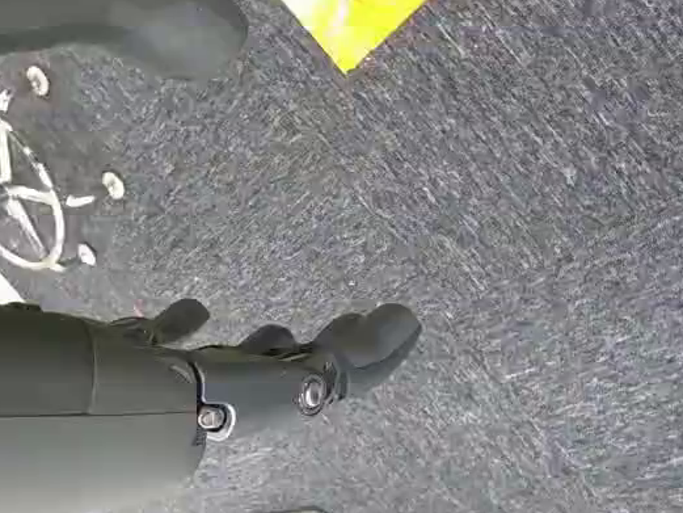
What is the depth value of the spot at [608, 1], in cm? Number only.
53.6
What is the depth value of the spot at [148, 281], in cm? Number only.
98.4
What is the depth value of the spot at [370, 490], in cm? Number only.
101.3
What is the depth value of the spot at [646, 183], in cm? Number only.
59.8
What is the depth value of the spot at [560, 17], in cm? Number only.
55.6
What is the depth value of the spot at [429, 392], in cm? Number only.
85.0
